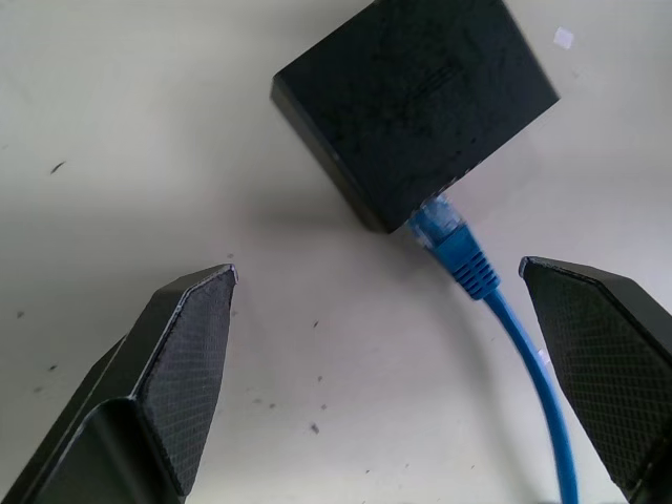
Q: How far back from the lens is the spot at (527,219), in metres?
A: 0.119 m
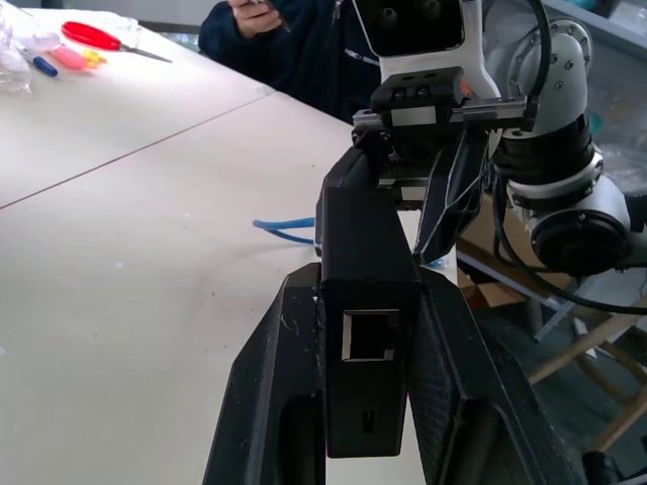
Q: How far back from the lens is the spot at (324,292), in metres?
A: 0.075 m
